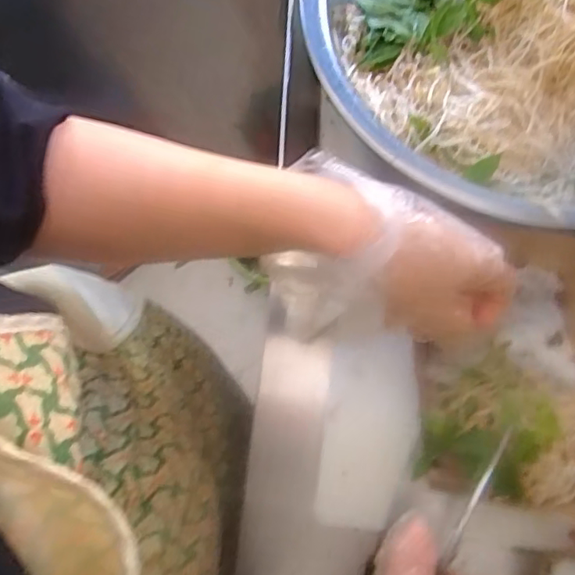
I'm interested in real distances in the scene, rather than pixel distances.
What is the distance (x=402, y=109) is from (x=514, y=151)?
0.331ft

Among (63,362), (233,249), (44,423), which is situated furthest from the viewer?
(233,249)

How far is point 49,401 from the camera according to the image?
243 mm

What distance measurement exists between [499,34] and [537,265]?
203mm

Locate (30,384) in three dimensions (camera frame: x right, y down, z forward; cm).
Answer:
(-9.6, 3.6, 23.8)

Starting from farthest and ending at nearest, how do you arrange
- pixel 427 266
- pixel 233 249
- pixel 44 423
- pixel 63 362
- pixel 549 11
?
1. pixel 549 11
2. pixel 233 249
3. pixel 427 266
4. pixel 63 362
5. pixel 44 423

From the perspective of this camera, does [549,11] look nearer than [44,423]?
No

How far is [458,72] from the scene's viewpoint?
0.468 m

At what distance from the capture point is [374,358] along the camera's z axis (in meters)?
0.468

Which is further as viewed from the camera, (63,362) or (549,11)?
(549,11)

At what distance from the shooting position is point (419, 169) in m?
0.395

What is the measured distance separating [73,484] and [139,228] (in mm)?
171

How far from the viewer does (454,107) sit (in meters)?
0.451

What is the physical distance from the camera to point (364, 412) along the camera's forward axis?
1.504 feet

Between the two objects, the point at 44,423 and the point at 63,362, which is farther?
the point at 63,362

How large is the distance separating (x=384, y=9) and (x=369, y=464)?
391 millimetres

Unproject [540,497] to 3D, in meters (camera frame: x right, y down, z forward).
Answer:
(0.172, 0.139, 0.380)

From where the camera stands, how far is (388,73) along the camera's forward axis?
483 millimetres

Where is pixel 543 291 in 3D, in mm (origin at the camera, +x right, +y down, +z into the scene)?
(207, 1, 440)

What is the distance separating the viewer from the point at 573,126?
0.451 metres

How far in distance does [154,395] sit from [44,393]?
0.527 feet

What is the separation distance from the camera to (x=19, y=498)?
0.687 feet

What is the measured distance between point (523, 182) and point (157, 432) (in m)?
0.320
